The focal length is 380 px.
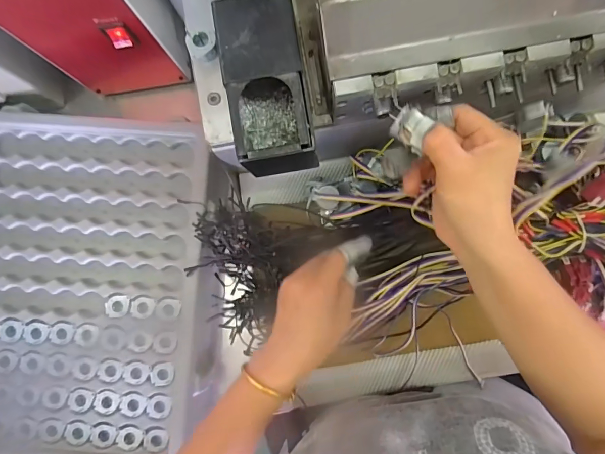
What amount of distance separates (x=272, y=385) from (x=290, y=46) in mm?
256

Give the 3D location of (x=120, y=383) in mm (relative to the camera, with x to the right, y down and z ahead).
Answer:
(-205, 178, 430)

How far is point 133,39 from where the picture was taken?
39.3cm

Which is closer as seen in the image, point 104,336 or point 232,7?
point 232,7

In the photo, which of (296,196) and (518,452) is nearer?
(518,452)

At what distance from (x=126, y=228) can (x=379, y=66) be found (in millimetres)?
338

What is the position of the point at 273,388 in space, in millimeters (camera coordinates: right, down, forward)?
(-23, 133, 307)

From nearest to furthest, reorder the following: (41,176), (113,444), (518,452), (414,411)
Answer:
1. (518,452)
2. (414,411)
3. (113,444)
4. (41,176)

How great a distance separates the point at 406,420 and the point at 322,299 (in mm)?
110

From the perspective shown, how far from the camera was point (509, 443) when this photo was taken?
0.210 meters

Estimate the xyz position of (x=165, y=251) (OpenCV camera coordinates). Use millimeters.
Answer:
(-160, 29, 451)

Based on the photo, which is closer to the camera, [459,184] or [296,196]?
[459,184]

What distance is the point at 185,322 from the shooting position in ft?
1.386

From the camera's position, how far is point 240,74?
0.853 feet

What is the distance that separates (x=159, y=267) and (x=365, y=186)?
0.828 feet

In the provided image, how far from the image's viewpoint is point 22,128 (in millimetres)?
478

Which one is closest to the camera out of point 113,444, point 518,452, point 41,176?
point 518,452

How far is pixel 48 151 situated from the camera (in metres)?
0.469

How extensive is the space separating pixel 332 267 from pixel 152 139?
0.276 metres

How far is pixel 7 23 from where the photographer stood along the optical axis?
35.0 cm

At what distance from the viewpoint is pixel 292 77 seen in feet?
0.845

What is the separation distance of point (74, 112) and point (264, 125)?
364 millimetres

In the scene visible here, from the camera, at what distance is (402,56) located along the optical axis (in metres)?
0.258
